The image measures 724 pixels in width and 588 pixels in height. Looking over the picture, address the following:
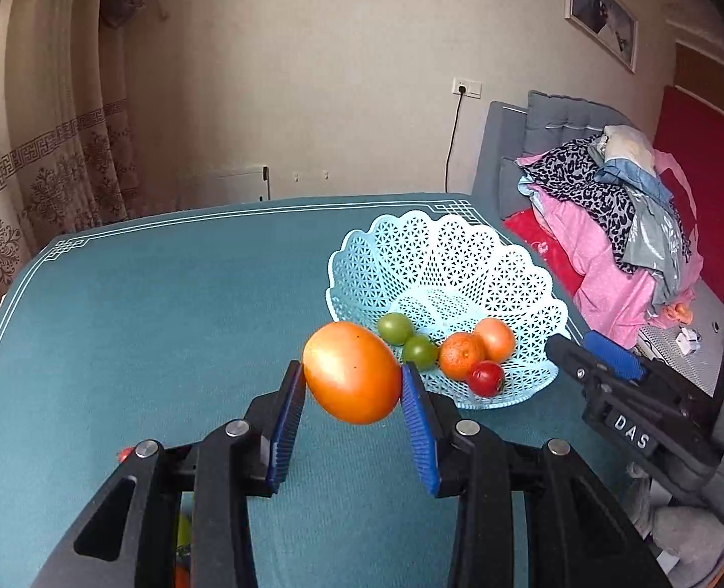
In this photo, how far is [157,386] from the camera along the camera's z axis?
208 mm

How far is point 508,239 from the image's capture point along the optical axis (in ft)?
1.403

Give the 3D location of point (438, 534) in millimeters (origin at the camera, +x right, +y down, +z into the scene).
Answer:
(53, 161, 157)

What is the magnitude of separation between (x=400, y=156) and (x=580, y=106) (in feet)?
3.826

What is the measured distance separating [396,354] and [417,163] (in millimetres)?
1438

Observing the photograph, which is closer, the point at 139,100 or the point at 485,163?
the point at 139,100

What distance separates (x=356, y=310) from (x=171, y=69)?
1.302m

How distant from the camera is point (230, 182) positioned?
48.98 inches

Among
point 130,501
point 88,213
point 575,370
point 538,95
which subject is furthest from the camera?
point 538,95

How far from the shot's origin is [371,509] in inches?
6.68

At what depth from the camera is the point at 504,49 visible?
1.106 m

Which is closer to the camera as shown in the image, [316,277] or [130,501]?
[130,501]

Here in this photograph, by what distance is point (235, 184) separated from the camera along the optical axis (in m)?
1.254

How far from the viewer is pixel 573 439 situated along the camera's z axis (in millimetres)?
207

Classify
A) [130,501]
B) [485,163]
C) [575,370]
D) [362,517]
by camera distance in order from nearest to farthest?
[130,501], [575,370], [362,517], [485,163]

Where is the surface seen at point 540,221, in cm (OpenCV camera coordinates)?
(86.3, -34.8, 128.9)

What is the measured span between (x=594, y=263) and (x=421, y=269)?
1089 mm

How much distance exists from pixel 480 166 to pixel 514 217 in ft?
1.168

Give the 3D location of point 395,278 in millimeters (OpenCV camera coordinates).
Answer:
(35, -16, 318)

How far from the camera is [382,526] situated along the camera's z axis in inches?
6.34

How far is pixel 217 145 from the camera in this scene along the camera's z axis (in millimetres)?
1118

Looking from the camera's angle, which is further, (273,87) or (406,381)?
(273,87)

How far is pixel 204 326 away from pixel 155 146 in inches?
48.67
